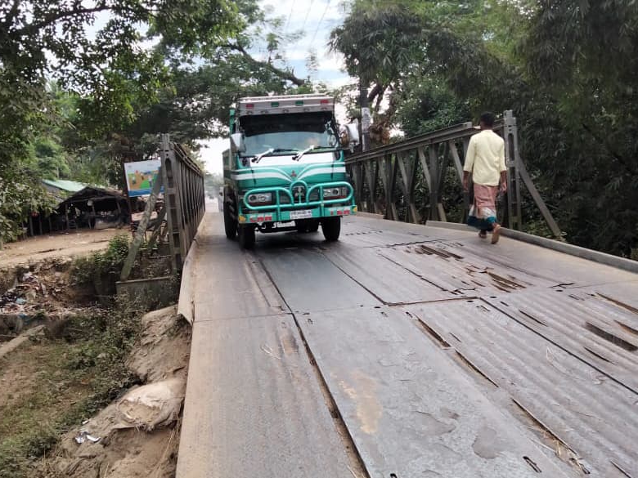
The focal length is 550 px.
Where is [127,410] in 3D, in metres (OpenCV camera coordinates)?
(-1.30, 1.17, 3.69)

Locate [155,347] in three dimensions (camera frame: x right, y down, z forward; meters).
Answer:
(-1.56, 1.03, 5.17)

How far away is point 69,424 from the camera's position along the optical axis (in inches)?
192

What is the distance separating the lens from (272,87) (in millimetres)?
22832

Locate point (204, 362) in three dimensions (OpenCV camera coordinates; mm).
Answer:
(-801, 865, 3825)

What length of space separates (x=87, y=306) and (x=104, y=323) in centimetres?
379

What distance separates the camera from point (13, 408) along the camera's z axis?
6.22 m

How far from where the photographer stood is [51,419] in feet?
17.4

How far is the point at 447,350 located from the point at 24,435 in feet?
12.8

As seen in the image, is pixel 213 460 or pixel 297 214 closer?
pixel 213 460

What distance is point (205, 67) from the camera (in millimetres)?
22770

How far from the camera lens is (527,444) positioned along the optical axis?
2737 millimetres

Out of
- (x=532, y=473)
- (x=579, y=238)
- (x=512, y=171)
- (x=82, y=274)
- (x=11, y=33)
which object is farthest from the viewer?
(x=82, y=274)

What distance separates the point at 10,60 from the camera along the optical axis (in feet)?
23.3

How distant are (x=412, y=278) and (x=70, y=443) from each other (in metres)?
3.61

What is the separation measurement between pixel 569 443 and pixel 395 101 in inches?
794

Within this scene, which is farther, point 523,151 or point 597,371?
point 523,151

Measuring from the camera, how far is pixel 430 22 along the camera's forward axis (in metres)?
13.1

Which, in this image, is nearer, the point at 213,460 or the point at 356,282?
the point at 213,460

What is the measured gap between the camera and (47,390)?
21.9 ft

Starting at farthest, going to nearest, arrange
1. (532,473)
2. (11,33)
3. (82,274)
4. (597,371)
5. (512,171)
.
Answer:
(82,274), (512,171), (11,33), (597,371), (532,473)

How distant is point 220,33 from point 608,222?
7.43 metres

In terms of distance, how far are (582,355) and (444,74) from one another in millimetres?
9986
